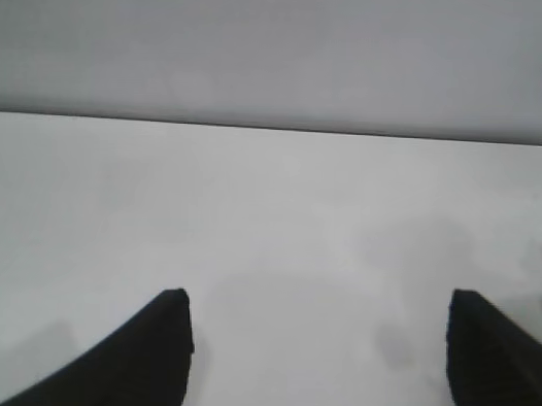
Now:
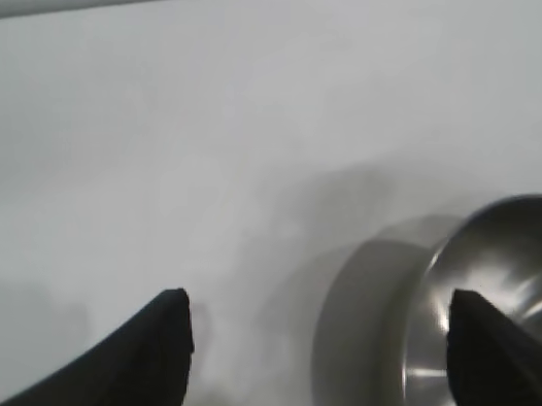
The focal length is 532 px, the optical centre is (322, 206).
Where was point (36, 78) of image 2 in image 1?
[120, 192]
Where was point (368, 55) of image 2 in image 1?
[449, 224]
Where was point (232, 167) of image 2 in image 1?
[299, 324]
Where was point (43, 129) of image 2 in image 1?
[113, 248]
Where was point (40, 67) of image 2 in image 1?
[127, 181]
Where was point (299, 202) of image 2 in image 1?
[364, 378]
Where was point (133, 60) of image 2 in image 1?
[221, 189]
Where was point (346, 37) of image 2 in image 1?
[429, 202]
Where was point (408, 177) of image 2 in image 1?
hidden
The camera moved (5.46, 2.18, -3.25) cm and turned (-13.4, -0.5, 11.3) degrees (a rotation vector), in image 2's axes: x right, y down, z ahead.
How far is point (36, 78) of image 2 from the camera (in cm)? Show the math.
Match in image 1: (120, 192)
Lens distortion: small
With the camera's turn undone = (120, 192) rotated by (13.4, 0.5, -11.3) degrees = (109, 107)
Disparity in x = 109 - 36 = 73 px
Pixels from centre = 109 - 322 = -213 px
Depth = (focal length · move right - pixels from centre · move ahead) / disparity = (532 · 5.46 - (-213) · (-3.25)) / 73 = (2904.72 - 692.25) / 73 = 2212.47 / 73 = 30.3 cm
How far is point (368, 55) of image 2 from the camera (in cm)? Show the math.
Match in image 1: (449, 224)
Lens distortion: small
With the camera's turn undone = (449, 224) rotated by (13.4, 0.5, -11.3) degrees = (446, 72)
Disparity in x = 446 - 368 = 78 px
Pixels from centre = 446 - 322 = 124 px
Depth = (focal length · move right - pixels from centre · move ahead) / disparity = (532 · 5.46 - 124 · (-3.25)) / 78 = (2904.72 - (-403)) / 78 = 3307.72 / 78 = 42.4 cm
